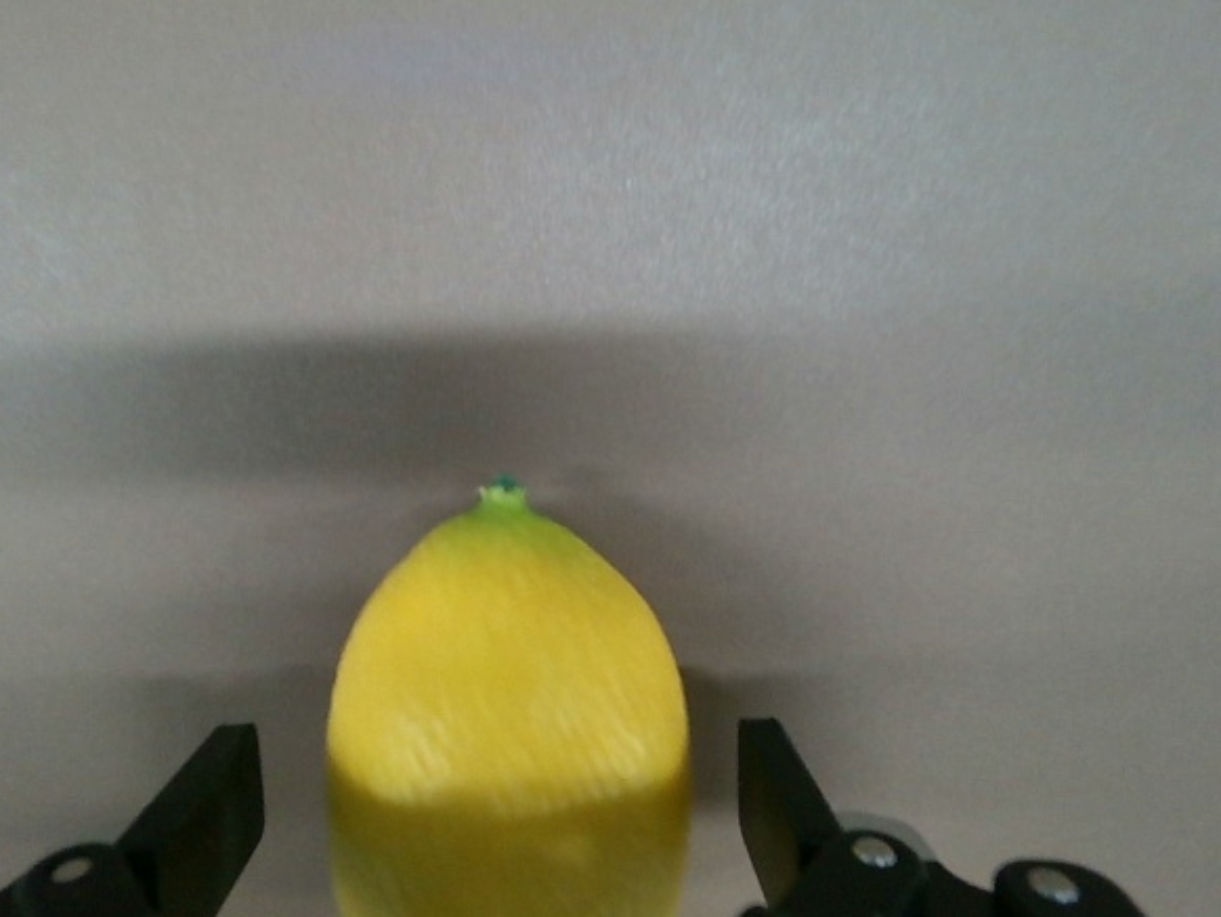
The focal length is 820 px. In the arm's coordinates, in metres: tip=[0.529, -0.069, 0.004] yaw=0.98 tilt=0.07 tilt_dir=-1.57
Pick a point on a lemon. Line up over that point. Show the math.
Lemon: pixel (510, 729)
Where the gripper would land: (501, 733)
Gap right in the picture ≈ 0.007 m
Gap up in the picture ≈ 0.023 m
Picture right, in the arm's axes = (cos(yaw), sin(yaw)) = (cos(0.98), sin(0.98)) = (0.557, 0.830)
Picture up, in the arm's axes = (-sin(yaw), cos(yaw)) = (-0.830, 0.557)
Move = gap right × picture right + gap up × picture up = 0.007 × (0.557, 0.830) + 0.023 × (-0.830, 0.557) = (-0.015, 0.019) m
Target = tip + move = (0.529, -0.069) + (-0.015, 0.019) = (0.514, -0.050) m
Distance to move = √((-0.015)² + 0.019²) = 0.024 m
Lined up already (within 0.02 m)? 0.024 ≥ 0.02, so no
